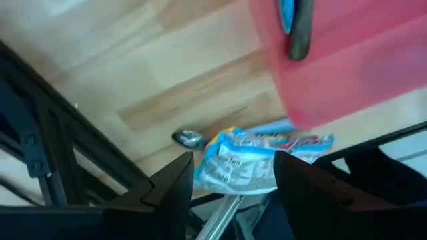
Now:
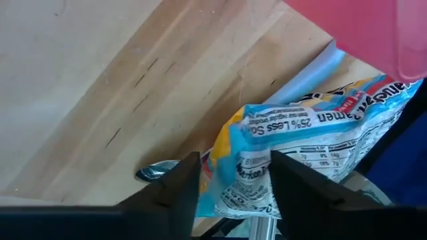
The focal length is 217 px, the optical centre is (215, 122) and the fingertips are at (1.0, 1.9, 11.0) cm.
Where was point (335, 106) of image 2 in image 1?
[281, 143]
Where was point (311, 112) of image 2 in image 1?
[267, 142]
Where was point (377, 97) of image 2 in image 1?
[303, 142]
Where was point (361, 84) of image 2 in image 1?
[300, 137]
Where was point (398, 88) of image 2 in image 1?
[313, 142]
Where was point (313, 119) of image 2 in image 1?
[266, 145]
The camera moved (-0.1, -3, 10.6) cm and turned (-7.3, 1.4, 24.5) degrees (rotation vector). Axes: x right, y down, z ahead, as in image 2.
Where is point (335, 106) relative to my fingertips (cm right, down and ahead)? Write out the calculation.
In image 1: (281, 143)
Lens distortion: small
Without the rotation = (281, 143) rotated by (7.3, -1.4, -24.5) degrees = (273, 88)
Parallax in x = 273 - 335 = -62 px
Pixels from centre = 273 - 215 = 58 px
Depth = (focal length * move right - pixels from centre * move ahead) / parallax = (217 * (-0.1) - 58 * 10.6) / (-62) = (-21.7 - 614.8) / (-62) = -636.5 / (-62) = 10.3 cm
Right of the camera = (x - centre x) * depth / focal length = (335 - 215) * 10.3 / 217 = 5.7 cm
Down from the camera = (y - centre y) * depth / focal length = (106 - 122) * 10.3 / 217 = -0.8 cm
From the fingertips = (right, down, depth) - fingertips = (5.7, -0.8, 10.3) - (1.0, 1.9, 11.0) = (4.7, -2.7, -0.7) cm
Between the fingers? no
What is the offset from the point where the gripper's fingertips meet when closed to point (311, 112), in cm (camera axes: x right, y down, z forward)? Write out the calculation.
In image 1: (267, 142)
Lens distortion: small
Without the rotation = (267, 142) rotated by (7.3, -1.4, -24.5) degrees = (259, 93)
Parallax in x = 259 - 311 = -52 px
Pixels from centre = 259 - 215 = 44 px
Depth = (focal length * move right - pixels from centre * move ahead) / parallax = (217 * (-0.1) - 44 * 10.6) / (-52) = (-21.7 - 466.4) / (-52) = -488.1 / (-52) = 9.4 cm
Right of the camera = (x - centre x) * depth / focal length = (311 - 215) * 9.4 / 217 = 4.2 cm
Down from the camera = (y - centre y) * depth / focal length = (112 - 122) * 9.4 / 217 = -0.4 cm
From the fingertips = (right, down, depth) - fingertips = (4.2, -0.4, 9.4) - (1.0, 1.9, 11.0) = (3.2, -2.3, -1.6) cm
Between the fingers? no
